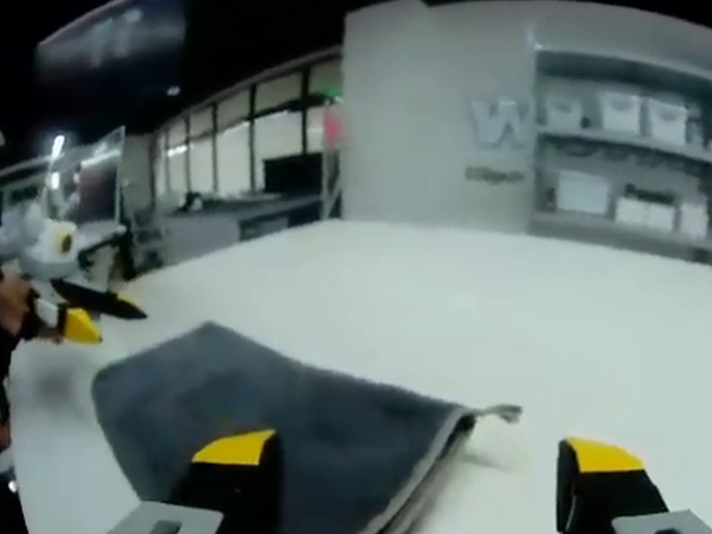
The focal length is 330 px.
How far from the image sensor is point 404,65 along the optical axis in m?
2.510

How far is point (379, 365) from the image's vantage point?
326 millimetres

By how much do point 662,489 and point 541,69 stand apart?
2596 mm

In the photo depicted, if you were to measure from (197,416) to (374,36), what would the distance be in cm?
328.1

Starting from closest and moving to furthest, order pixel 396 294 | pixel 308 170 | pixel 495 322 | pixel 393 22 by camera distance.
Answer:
pixel 495 322
pixel 396 294
pixel 393 22
pixel 308 170

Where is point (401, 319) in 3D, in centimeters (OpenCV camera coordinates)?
(5.9, 6.8, 42.5)

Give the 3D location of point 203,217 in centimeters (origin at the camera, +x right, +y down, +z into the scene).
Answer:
(-122.3, -40.2, 244.3)

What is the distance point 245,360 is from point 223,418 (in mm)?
88

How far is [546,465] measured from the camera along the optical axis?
0.564ft

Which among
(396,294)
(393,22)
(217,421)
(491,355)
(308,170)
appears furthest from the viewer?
(308,170)

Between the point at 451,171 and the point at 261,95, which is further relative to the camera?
the point at 261,95

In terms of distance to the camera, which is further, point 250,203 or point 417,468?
point 250,203

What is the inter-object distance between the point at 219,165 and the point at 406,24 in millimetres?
3477

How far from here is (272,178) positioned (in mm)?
3952

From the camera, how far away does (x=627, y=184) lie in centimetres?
181.8

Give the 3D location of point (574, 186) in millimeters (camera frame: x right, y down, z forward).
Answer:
(1430, -575, 1836)

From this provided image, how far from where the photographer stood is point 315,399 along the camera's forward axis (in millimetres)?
233

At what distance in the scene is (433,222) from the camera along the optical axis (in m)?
2.726

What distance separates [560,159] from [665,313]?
2188mm

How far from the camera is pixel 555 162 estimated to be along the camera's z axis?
6.866ft

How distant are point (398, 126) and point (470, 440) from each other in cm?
282.4

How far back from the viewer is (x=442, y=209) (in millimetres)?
2659

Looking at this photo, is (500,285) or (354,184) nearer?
(500,285)
